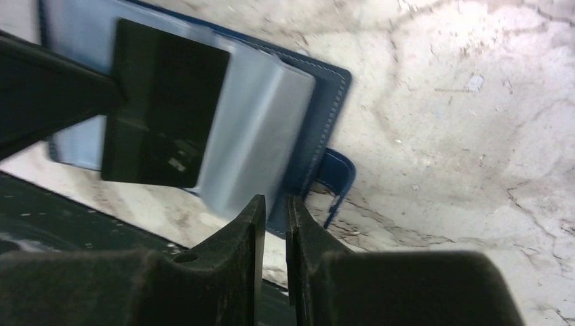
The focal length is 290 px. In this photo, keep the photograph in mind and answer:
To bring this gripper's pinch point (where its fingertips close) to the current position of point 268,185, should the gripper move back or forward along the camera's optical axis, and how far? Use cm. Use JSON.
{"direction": "forward", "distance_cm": 1.9}

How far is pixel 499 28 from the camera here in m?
0.12

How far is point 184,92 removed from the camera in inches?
5.92

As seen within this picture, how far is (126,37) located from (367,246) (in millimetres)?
170

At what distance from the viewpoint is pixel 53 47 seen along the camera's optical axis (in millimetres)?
144

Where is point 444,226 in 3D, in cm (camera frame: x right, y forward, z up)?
(8.7, 16.5, -3.5)

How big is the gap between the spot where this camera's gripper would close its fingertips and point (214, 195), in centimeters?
4.6

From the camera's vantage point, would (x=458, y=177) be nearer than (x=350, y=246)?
Yes

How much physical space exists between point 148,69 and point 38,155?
0.14m

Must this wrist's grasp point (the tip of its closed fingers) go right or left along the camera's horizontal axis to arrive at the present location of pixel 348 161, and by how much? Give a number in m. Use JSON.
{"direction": "right", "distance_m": 0.039}

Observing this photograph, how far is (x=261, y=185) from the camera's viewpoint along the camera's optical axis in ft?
0.55

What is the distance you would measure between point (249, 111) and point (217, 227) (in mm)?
91

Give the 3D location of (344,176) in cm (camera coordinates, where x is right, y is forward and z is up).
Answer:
(3.0, 16.5, -0.6)

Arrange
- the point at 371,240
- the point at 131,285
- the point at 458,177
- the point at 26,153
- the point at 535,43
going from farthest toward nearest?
the point at 26,153, the point at 371,240, the point at 458,177, the point at 535,43, the point at 131,285

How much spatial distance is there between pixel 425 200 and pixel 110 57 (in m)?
0.17

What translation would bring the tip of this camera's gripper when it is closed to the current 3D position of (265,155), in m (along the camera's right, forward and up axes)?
(-0.006, 0.009, 0.024)

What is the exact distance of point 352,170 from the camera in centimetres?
16.3

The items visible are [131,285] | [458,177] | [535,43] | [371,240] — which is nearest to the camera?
[131,285]

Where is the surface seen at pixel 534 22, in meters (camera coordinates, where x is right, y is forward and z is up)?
(0.103, 0.122, 0.060)

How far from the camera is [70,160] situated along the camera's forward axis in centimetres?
16.5

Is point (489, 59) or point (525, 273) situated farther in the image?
point (525, 273)

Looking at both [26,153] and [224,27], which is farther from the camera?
[26,153]

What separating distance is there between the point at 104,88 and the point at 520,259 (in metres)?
0.23

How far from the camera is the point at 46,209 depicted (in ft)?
0.77

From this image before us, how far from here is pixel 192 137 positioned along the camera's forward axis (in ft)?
0.54

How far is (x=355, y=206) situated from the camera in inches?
6.78

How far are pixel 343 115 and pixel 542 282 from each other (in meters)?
0.15
